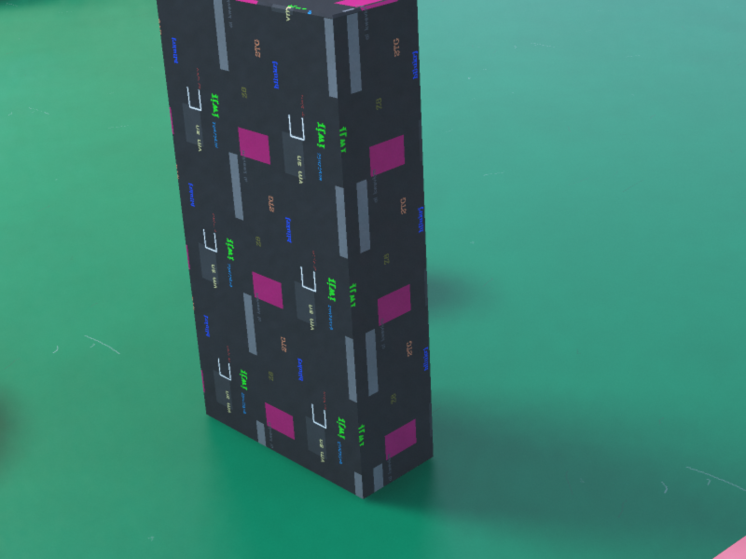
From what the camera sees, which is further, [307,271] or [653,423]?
[653,423]

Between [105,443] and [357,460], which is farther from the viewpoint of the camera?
[105,443]

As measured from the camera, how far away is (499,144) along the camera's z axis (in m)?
0.775

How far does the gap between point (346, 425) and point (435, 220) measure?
254mm

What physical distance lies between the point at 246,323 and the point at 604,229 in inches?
10.02

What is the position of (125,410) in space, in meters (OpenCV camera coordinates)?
(-0.098, 0.052, 0.504)

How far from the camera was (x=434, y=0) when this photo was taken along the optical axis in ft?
3.760

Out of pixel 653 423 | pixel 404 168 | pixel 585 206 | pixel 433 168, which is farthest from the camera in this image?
pixel 433 168

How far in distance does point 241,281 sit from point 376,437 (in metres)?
0.072

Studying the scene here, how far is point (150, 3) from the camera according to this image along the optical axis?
1.195m

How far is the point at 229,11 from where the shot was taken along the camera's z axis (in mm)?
403

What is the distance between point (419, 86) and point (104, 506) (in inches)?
7.16

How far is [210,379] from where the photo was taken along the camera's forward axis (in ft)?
1.595

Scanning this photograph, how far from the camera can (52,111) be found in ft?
2.912

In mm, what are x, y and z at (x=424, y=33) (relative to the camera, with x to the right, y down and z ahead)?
(42, -201, 1038)

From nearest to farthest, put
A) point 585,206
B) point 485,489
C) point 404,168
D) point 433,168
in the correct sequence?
1. point 404,168
2. point 485,489
3. point 585,206
4. point 433,168

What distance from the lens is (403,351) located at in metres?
0.433

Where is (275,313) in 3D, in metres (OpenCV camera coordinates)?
(-0.034, 0.012, 0.440)

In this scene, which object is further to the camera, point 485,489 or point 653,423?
point 653,423

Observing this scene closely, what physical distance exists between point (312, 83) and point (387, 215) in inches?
2.00

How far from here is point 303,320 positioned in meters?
0.429

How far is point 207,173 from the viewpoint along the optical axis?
1.449 ft

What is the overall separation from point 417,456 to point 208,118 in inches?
5.49
